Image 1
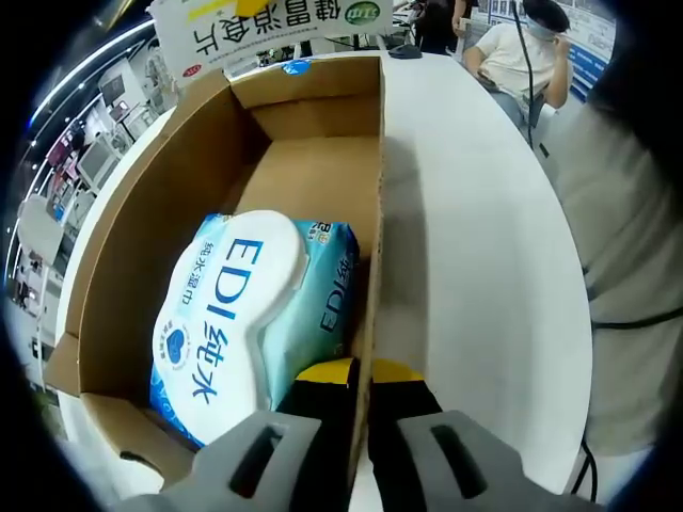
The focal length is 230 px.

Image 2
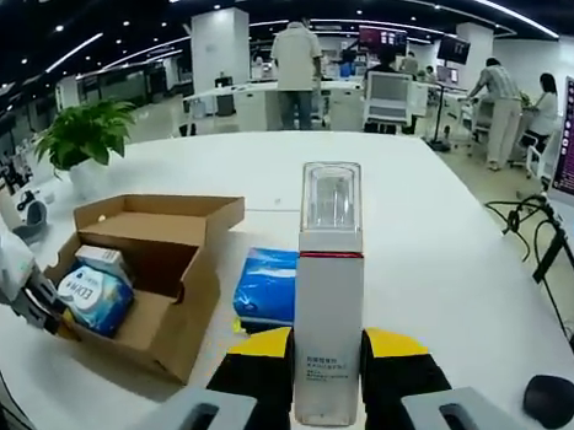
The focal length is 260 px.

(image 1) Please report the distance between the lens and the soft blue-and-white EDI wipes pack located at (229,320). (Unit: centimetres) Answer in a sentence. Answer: The photo places the soft blue-and-white EDI wipes pack located at (229,320) at a depth of 8 cm.
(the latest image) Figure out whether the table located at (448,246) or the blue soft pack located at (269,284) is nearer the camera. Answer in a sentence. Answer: In the comparison between the blue soft pack located at (269,284) and the table located at (448,246), the closer to the camera is the blue soft pack.
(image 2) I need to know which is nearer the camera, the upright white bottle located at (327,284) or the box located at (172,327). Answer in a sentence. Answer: When the upright white bottle located at (327,284) and the box located at (172,327) are compared by distance to the camera, the closer is the upright white bottle.
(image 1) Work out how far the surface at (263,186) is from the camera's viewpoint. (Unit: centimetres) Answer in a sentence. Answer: Looking through the camera, the surface at (263,186) is about 19 cm away.
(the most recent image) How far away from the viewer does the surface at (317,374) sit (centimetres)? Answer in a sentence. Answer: The estimated depth of the surface at (317,374) from the camera is 9 cm.
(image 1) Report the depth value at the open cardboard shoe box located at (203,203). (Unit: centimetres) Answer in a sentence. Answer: The depth of the open cardboard shoe box located at (203,203) is 16 cm.
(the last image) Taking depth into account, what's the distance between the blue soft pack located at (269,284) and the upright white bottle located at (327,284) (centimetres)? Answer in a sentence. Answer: The real-world distance between the blue soft pack located at (269,284) and the upright white bottle located at (327,284) is approximately 20 cm.
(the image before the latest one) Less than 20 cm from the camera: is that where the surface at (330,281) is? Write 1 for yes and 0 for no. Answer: 1
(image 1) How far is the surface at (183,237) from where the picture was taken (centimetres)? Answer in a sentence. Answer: The distance from the camera to the surface at (183,237) comes out to 14 cm.
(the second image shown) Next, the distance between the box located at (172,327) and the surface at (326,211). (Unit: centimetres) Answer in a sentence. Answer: distance from the box located at (172,327) to the surface at (326,211) is roughly 22 cm
